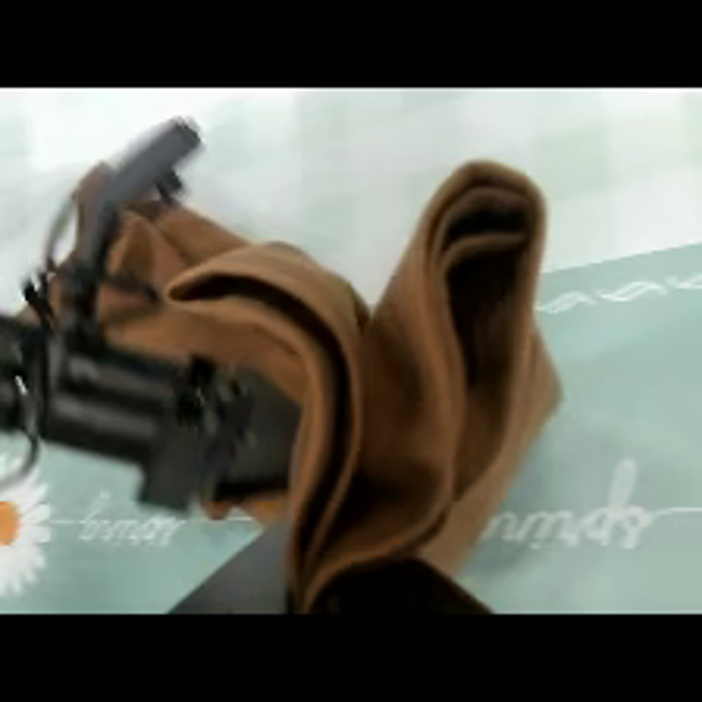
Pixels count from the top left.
[request] How far back from the lens is the spot at pixel <371, 280>?
Options: 0.219 metres | 0.461 metres | 0.318 metres
[reply] 0.461 metres
[request] How far back from the lens is the spot at pixel <92, 550>?
Options: 0.124 metres | 0.556 metres | 0.262 metres
[reply] 0.556 metres
[request] How far back from the lens is the spot at pixel <29, 584>?
Options: 2.405 metres | 4.869 metres | 1.188 metres | 0.587 metres
[reply] 0.587 metres
